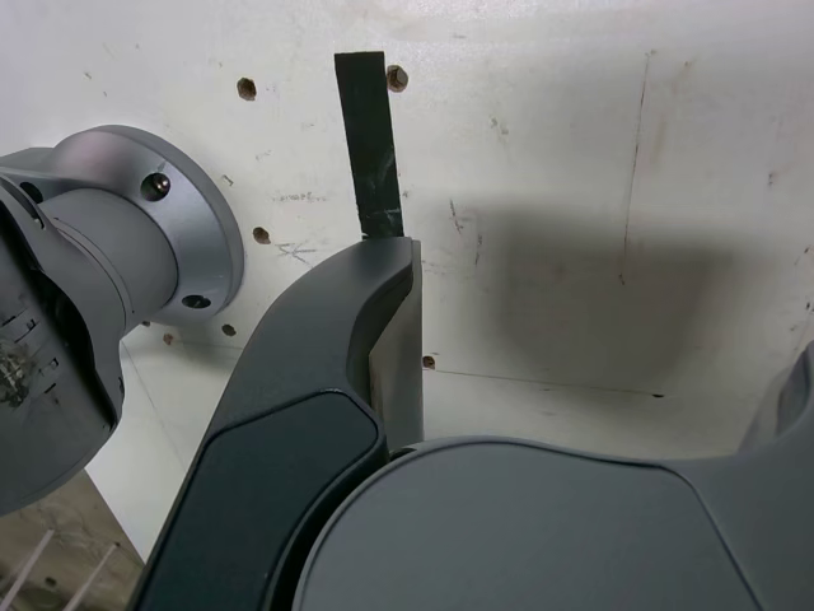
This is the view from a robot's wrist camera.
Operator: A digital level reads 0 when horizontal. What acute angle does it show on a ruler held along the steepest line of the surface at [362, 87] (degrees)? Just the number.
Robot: 0
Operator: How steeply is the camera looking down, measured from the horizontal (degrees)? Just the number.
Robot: 53
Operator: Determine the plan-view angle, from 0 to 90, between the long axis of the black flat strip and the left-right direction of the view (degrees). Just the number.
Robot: 84
